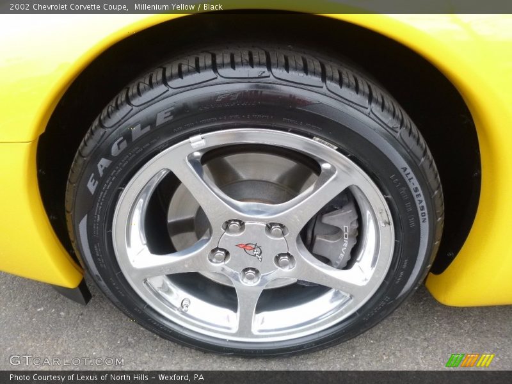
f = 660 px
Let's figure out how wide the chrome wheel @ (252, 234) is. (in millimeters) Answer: 498
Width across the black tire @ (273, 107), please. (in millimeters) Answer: 562
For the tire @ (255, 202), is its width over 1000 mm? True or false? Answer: False.
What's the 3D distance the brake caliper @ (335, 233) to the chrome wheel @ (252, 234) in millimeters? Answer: 173
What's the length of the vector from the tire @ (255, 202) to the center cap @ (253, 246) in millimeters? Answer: 75
